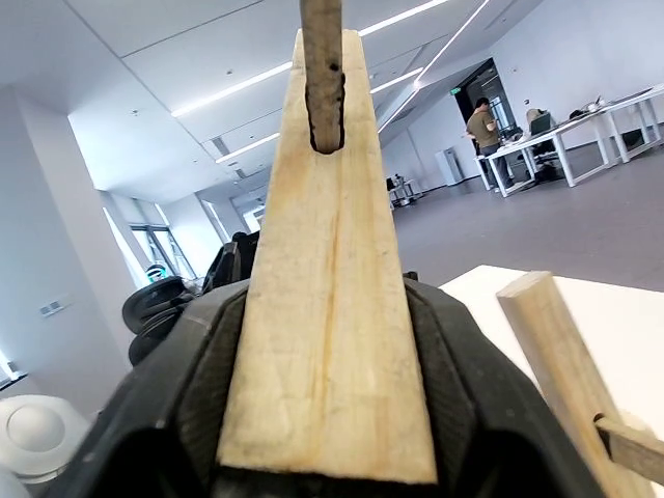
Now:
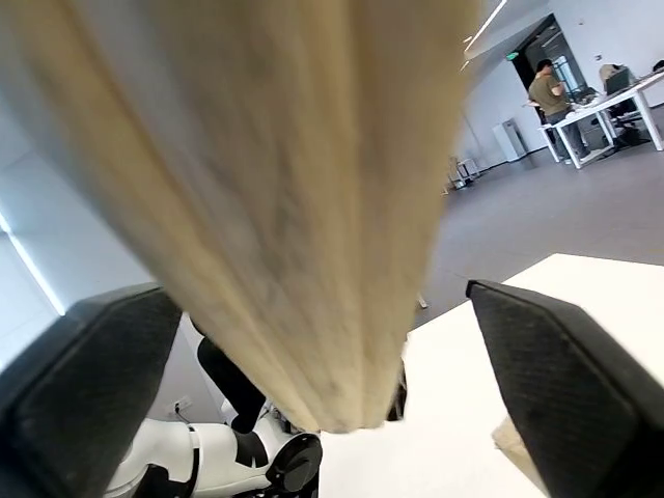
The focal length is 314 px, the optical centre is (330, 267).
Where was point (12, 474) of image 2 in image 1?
on the gripper
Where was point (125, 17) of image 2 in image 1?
out of view
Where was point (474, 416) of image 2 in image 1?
hidden
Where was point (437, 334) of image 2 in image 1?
hidden
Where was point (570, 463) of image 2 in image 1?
on the gripper
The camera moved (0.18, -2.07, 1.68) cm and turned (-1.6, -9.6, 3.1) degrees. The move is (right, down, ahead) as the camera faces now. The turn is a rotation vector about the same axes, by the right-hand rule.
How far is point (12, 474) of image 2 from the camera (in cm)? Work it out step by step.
Match in image 1: it moves with the camera, so can't triangulate
Depth ≈ 5.0 cm
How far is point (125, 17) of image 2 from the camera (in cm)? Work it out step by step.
Match in image 1: out of view, so can't triangulate
Depth ≈ 4.1 cm
